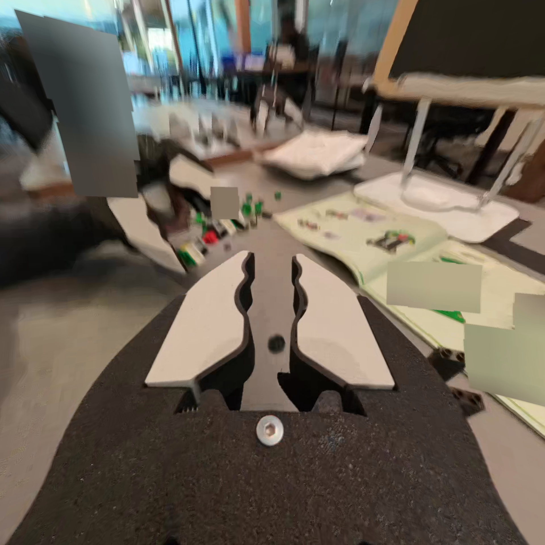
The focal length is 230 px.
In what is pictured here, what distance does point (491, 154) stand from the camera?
145.4cm

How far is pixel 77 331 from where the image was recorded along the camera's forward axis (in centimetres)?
22.5

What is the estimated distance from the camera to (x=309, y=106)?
2.897 meters

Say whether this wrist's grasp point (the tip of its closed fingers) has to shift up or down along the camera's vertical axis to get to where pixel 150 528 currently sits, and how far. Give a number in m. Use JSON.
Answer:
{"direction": "down", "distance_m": 0.051}

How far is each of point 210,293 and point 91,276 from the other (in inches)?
10.83

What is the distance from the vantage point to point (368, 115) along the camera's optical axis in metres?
2.061

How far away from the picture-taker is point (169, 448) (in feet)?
0.153

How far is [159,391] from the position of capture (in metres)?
0.060

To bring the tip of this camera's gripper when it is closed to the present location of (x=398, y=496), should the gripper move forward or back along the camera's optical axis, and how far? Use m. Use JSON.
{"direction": "back", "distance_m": 0.102}

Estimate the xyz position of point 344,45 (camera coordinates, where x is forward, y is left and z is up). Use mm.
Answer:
(2868, -903, 2843)

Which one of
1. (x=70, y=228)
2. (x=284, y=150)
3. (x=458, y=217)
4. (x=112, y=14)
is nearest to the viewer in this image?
(x=70, y=228)

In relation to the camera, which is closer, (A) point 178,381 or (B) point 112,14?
(A) point 178,381

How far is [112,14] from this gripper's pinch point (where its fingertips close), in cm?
686.4

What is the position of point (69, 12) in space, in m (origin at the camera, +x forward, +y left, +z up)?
(3.870, 3.438, 4.408)

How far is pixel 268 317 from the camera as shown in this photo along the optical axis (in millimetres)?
234

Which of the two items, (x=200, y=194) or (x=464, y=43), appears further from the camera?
(x=464, y=43)

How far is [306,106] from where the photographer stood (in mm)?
2913

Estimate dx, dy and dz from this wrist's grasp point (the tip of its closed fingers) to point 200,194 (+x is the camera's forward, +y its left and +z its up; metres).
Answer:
(0.064, 0.066, 0.061)

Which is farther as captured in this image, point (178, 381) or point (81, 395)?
point (81, 395)

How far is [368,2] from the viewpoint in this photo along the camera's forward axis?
353.3cm

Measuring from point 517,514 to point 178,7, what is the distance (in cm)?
658.0

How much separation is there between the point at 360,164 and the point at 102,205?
55.1 centimetres

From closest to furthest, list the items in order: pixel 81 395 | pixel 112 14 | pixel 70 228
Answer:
1. pixel 81 395
2. pixel 70 228
3. pixel 112 14

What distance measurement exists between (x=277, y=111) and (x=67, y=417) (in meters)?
0.827

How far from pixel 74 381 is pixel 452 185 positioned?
0.643 m

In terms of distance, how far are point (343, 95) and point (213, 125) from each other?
506.3 cm

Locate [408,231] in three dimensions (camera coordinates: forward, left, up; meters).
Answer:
(0.312, -0.185, 0.056)
